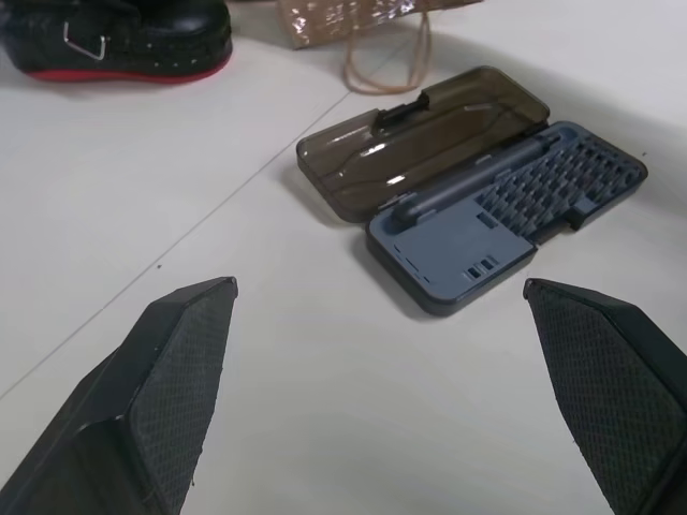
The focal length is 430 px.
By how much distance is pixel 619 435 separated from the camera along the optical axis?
0.225ft

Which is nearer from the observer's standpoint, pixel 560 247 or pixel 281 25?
pixel 560 247

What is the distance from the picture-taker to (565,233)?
27.7 centimetres

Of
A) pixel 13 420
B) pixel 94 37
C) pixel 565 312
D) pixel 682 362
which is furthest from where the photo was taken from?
pixel 94 37

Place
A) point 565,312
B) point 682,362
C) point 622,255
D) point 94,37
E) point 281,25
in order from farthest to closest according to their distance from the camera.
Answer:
1. point 281,25
2. point 94,37
3. point 622,255
4. point 565,312
5. point 682,362

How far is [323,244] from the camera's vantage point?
27.7 centimetres

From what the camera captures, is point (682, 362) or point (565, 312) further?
point (565, 312)

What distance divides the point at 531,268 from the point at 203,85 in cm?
33.9

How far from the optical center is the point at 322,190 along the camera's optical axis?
11.75 inches

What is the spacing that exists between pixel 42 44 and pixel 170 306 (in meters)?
0.431

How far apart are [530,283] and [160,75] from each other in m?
0.405

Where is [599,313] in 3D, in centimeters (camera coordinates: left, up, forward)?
(-4.5, -1.0, 7.4)

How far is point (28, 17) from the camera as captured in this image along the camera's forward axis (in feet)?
1.200

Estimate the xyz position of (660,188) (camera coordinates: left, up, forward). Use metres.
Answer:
(-0.230, 0.052, 0.303)

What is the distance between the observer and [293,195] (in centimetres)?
30.7

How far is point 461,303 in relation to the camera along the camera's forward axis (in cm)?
23.8

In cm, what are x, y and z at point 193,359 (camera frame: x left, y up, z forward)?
(2.7, -1.8, 7.5)

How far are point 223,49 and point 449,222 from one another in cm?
30.0

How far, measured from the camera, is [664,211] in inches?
11.33

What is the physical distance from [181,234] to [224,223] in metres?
0.029

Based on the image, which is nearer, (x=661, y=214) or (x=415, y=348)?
(x=415, y=348)

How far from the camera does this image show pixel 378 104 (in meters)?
0.374

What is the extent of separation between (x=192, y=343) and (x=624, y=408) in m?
0.073
